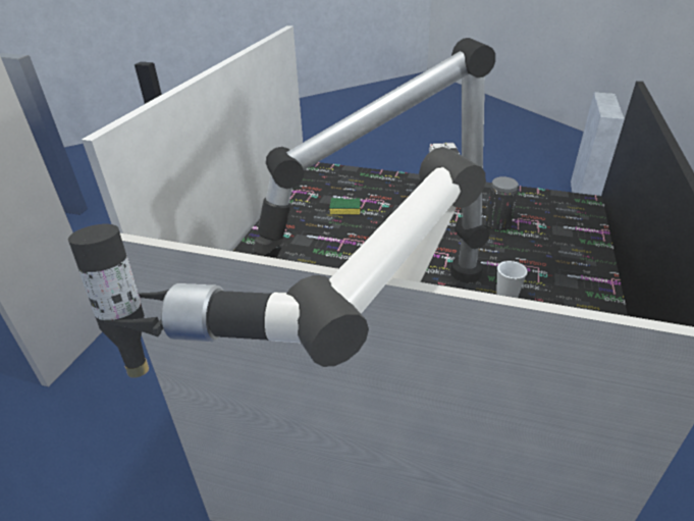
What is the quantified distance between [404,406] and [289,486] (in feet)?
1.66

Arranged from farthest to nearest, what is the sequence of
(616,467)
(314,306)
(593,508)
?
(593,508)
(616,467)
(314,306)

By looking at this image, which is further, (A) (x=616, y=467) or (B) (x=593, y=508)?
(B) (x=593, y=508)

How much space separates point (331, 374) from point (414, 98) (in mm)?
558

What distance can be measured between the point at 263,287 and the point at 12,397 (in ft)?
5.34

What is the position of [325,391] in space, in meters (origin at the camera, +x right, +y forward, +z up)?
(-0.043, 1.036, -0.265)

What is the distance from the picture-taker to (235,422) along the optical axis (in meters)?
1.21

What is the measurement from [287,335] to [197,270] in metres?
0.35

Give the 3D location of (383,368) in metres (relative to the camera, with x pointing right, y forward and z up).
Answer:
(0.069, 0.944, -0.202)

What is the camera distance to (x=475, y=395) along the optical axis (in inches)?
35.97

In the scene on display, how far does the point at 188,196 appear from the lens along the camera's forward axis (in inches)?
47.42

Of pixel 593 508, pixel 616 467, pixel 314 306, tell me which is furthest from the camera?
pixel 593 508

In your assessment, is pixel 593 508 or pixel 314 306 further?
pixel 593 508

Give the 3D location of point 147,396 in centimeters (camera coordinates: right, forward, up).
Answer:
(-76.1, 197.0, -51.7)

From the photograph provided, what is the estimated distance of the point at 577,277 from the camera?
128.1 centimetres

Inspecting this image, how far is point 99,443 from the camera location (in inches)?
71.40

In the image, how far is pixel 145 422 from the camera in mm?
1874

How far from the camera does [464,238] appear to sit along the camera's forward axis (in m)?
1.21

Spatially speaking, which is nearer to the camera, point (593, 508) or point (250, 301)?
point (250, 301)

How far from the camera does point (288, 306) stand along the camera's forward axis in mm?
652

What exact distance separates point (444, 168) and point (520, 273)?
43.8 centimetres

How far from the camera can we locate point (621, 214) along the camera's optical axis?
135.0 cm

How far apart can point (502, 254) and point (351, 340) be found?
0.85m
